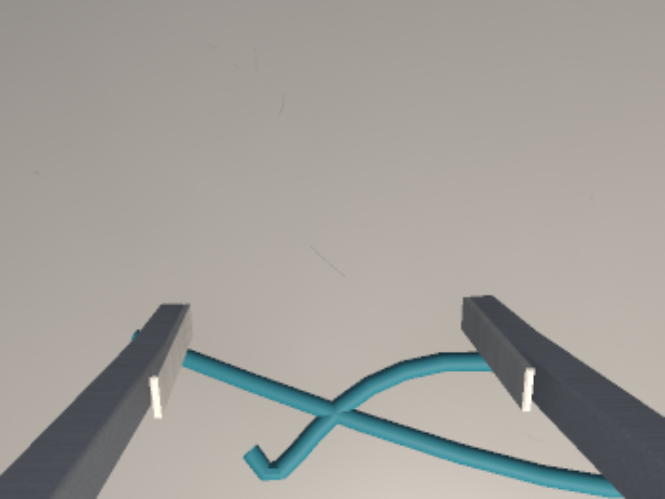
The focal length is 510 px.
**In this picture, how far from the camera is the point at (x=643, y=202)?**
6.8 inches

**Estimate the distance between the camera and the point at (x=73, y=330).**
6.1 inches

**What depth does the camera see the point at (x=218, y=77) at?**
6.8 inches

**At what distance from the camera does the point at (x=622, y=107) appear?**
7.0 inches

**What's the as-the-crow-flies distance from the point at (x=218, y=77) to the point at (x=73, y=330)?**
3.9 inches

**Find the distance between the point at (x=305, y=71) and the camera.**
6.9 inches

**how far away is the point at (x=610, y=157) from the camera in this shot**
6.8 inches

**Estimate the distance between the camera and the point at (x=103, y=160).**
6.5 inches

